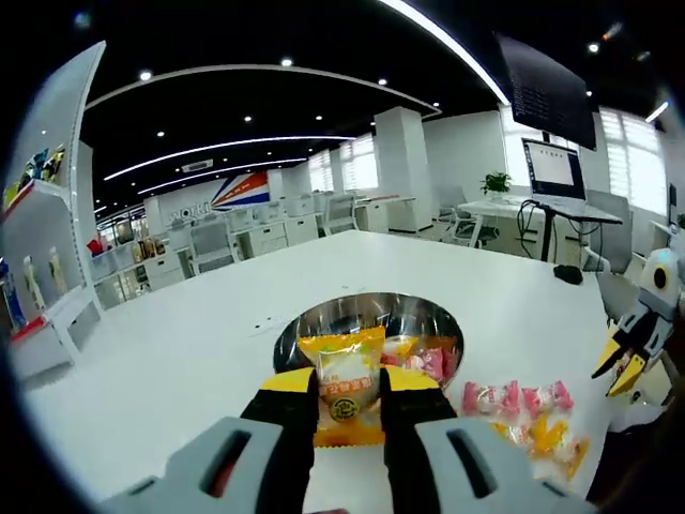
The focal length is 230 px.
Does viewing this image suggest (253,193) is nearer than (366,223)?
No

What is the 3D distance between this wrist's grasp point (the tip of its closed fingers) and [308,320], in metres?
0.17

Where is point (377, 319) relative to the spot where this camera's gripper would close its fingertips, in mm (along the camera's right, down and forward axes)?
(39, 27, 166)

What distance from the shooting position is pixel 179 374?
0.27 m

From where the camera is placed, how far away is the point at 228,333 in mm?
402

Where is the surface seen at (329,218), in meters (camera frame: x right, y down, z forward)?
(-0.248, -0.508, 2.710)

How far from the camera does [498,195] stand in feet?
7.28

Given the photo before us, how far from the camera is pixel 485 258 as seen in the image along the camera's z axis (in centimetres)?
61.4

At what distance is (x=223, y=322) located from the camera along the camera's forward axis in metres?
0.44

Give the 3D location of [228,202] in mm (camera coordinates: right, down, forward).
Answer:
(-3607, -1726, 5898)

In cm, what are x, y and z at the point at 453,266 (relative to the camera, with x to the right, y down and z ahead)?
(29.7, 1.5, 60.0)

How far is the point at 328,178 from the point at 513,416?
6.47m

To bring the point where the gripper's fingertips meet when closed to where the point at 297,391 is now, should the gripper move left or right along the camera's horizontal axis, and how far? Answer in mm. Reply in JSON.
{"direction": "left", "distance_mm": 19}

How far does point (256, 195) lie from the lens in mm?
6182

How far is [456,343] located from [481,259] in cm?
51.4

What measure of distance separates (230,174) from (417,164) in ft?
17.43

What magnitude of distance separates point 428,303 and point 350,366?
19.2cm

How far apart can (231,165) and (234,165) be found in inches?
6.42

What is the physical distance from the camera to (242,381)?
275 mm

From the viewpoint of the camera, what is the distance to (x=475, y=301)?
0.41m

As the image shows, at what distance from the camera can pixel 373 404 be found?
90 millimetres

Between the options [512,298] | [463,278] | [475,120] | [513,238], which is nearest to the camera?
[512,298]

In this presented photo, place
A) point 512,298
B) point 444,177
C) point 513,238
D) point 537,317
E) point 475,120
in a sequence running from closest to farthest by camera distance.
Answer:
point 537,317 → point 512,298 → point 513,238 → point 475,120 → point 444,177

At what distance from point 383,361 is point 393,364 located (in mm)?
13

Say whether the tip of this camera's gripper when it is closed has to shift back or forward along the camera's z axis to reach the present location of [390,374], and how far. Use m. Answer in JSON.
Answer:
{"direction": "back", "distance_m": 0.030}

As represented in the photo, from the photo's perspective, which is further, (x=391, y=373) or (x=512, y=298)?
(x=512, y=298)

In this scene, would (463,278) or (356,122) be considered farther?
(356,122)
